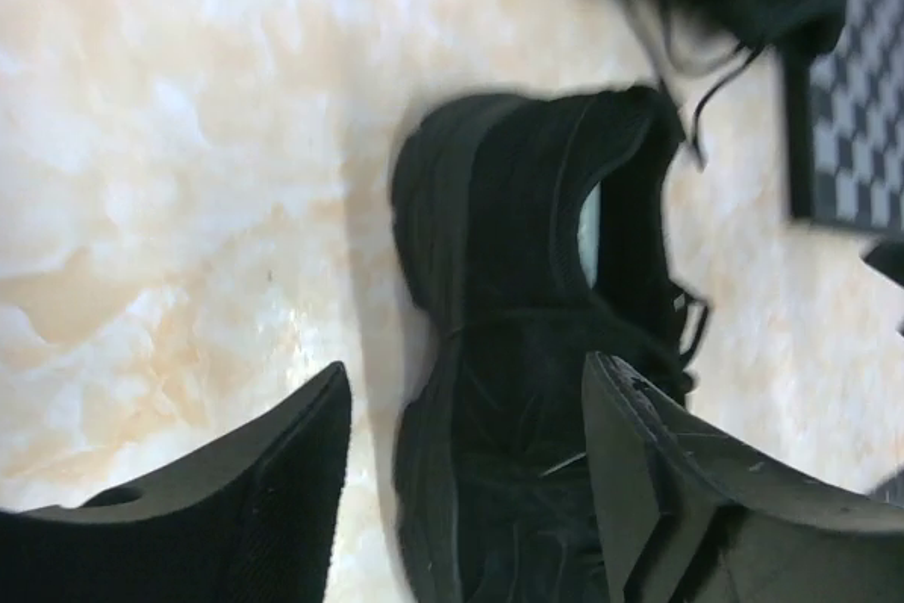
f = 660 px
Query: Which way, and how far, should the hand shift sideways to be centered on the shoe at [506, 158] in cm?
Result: right 1.2 cm
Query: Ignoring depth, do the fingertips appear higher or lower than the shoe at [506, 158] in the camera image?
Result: lower
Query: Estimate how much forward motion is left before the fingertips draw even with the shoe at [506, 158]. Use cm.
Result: 11.9 cm
